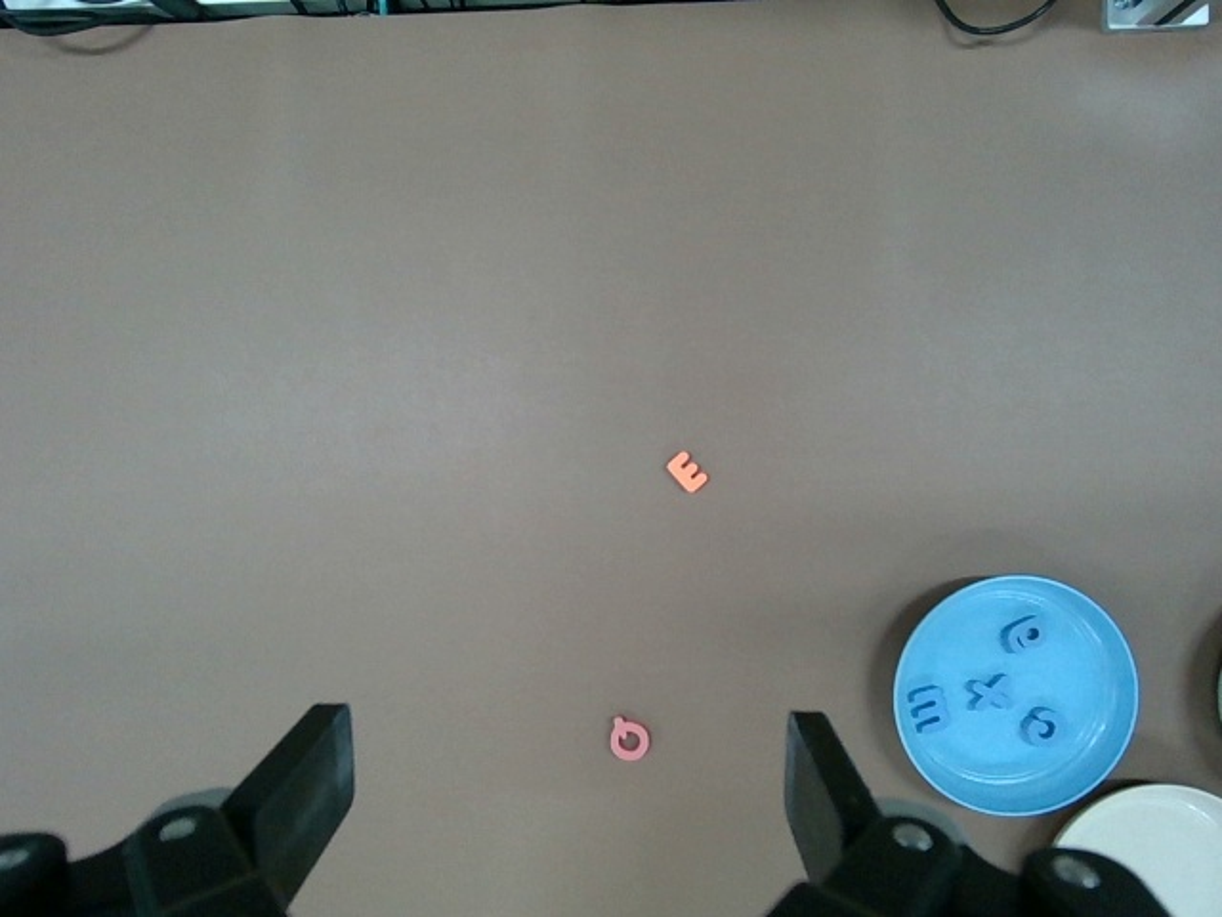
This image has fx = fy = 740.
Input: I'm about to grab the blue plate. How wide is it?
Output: I'd put it at 0.194 m.
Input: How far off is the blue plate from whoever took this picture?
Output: I'd say 0.616 m.
